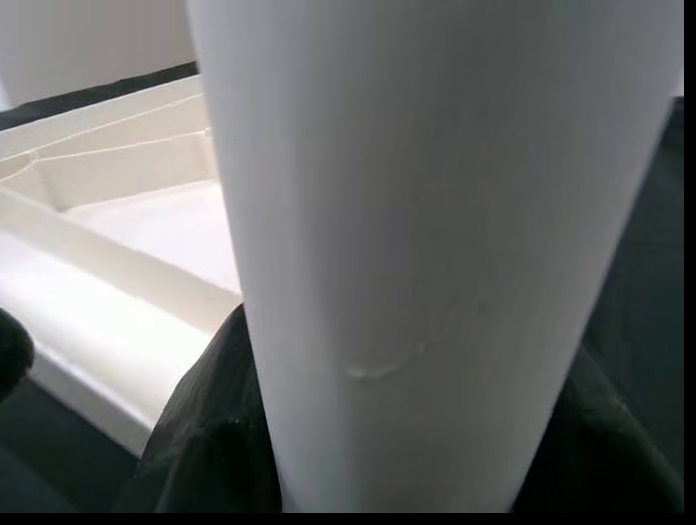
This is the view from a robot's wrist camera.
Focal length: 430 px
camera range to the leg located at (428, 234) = 4.9 cm
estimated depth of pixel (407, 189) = 4.8 cm
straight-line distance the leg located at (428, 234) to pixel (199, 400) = 3.9 cm
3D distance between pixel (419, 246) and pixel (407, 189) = 0.7 cm
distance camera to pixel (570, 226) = 5.1 cm
